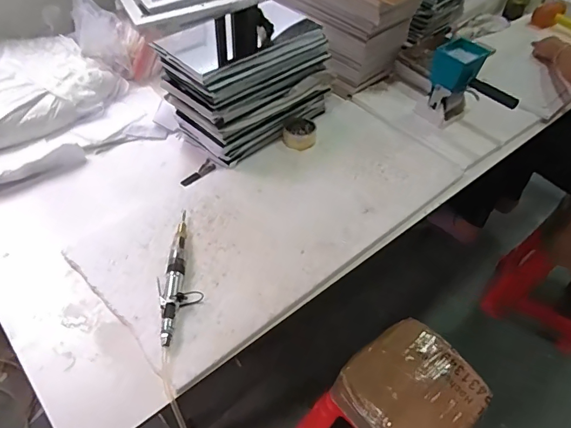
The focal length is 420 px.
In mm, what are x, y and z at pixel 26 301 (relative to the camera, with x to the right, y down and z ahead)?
(-492, 167, 764)

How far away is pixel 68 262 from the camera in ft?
2.689

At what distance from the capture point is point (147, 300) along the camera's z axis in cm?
76.3

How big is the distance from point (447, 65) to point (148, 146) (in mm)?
804

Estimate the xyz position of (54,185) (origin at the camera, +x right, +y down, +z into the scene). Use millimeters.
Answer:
(-547, -65, 986)

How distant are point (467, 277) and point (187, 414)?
1.514 m

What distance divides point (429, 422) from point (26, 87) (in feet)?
4.270

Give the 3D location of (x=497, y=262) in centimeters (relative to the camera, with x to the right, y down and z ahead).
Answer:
(103.8, 25.0, 208.6)

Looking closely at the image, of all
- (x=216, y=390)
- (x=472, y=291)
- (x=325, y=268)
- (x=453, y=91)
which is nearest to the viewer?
(x=325, y=268)

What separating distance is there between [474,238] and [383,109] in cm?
79.0

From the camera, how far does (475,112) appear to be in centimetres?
126.5

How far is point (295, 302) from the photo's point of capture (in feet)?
2.570

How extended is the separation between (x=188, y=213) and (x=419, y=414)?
710 mm

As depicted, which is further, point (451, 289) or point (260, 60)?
point (451, 289)

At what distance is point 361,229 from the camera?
915 mm

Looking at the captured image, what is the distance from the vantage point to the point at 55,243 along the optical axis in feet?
2.819

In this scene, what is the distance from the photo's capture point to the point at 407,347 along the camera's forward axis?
107.7cm

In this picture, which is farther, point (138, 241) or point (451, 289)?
point (451, 289)

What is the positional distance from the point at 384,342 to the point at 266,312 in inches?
18.92

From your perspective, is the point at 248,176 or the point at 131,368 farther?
the point at 248,176

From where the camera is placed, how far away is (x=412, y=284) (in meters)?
1.800

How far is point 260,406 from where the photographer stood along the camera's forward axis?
138.1cm

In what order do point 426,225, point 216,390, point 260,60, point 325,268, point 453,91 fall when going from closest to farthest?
point 325,268 < point 260,60 < point 453,91 < point 216,390 < point 426,225
